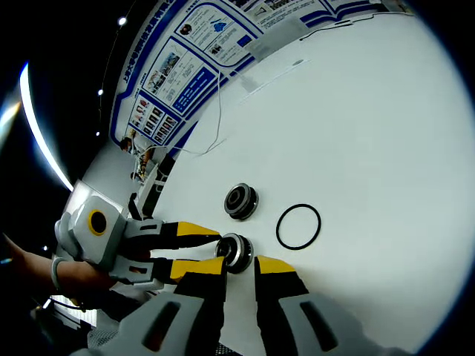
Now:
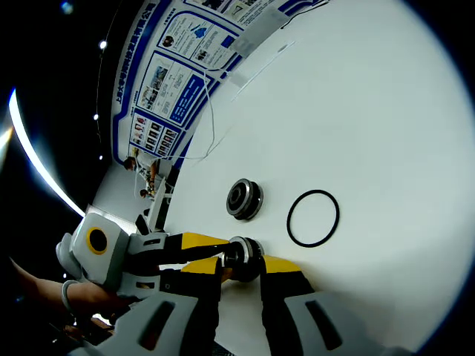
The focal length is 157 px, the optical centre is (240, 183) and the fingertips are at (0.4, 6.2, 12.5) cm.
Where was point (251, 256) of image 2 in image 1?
[243, 252]
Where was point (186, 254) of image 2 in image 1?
[180, 240]
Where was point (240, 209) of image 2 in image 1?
[236, 210]
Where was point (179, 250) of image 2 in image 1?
[175, 236]
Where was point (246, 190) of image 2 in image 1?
[244, 194]
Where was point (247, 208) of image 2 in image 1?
[243, 209]
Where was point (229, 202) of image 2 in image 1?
[227, 201]
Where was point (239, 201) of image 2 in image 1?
[237, 202]
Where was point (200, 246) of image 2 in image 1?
[193, 234]
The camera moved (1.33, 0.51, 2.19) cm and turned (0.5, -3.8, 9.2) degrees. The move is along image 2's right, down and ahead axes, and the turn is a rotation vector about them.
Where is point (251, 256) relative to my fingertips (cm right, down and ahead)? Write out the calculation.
Same point in image 1: (243, 252)
Lens distortion: small
With the camera's turn undone = (243, 252) rotated by (-0.5, 3.8, -9.2) degrees = (265, 252)
Shift in x = 265 - 251 = 14 px
Pixels from centre = 265 - 240 = 25 px
Depth = (focal length * move right - pixels from centre * move ahead) / shift = (157 * 1.33 - 25 * 2.19) / 14 = (208.81 - 54.75) / 14 = 154.06 / 14 = 11.0 cm
Right of the camera ≈ 0.9 cm
Down from the camera ≈ 5.6 cm
From the fingertips = (right, down, depth) - fingertips = (0.9, 5.6, 11.0) - (0.4, 6.2, 12.5) = (0.5, -0.6, -1.5) cm
Would the fingertips close on that exact spot? yes
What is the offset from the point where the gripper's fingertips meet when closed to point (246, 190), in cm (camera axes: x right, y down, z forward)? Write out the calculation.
Same point in image 1: (244, 194)
Lens distortion: too large to triangulate
Estimated depth ≈ 15.9 cm
Right of the camera = (x - centre x) * depth / focal length = (246 - 240) * 15.9 / 157 = 0.6 cm
Down from the camera = (y - centre y) * depth / focal length = (190 - 183) * 15.9 / 157 = 0.7 cm
From the fingertips = (right, down, depth) - fingertips = (0.6, 0.7, 15.9) - (0.4, 6.2, 12.5) = (0.2, -5.5, 3.4) cm
Would the fingertips close on that exact spot? no
